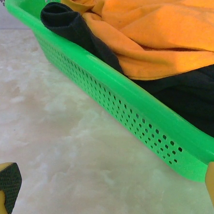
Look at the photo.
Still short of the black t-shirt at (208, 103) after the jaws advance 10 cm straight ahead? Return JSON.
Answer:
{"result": false}
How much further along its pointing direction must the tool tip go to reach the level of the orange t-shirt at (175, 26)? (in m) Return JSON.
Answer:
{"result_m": 0.123}
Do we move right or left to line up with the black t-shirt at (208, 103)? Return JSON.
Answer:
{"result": "right"}
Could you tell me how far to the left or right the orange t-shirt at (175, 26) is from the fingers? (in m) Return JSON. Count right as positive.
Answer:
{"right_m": 0.059}
